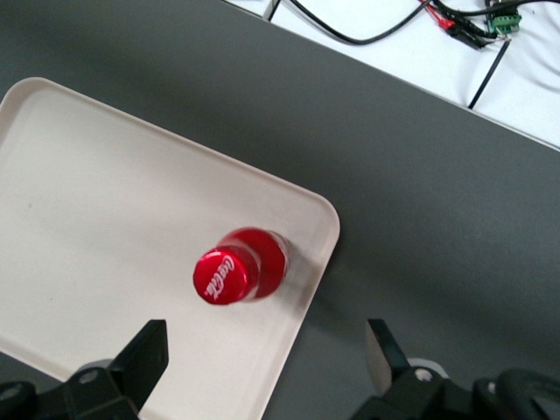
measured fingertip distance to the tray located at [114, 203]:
10.4 inches.
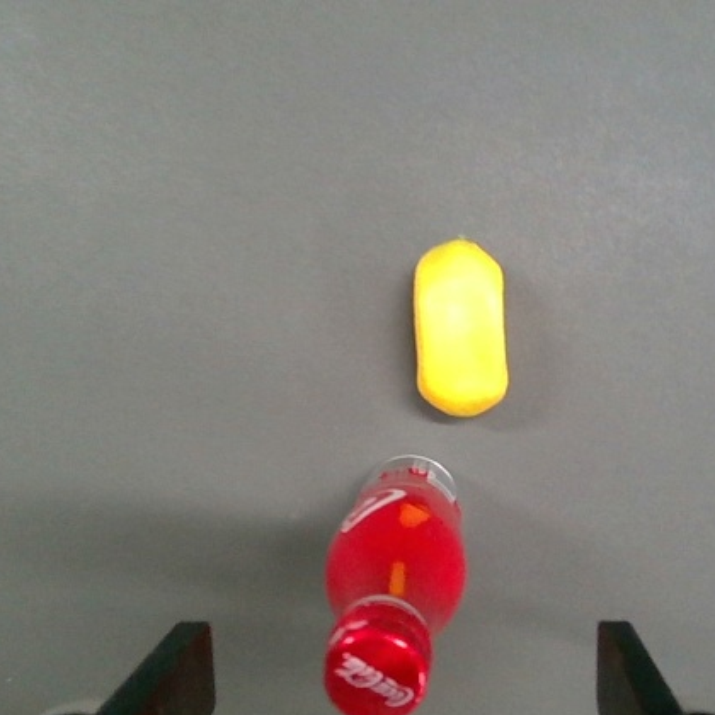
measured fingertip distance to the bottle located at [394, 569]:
2.0 inches.
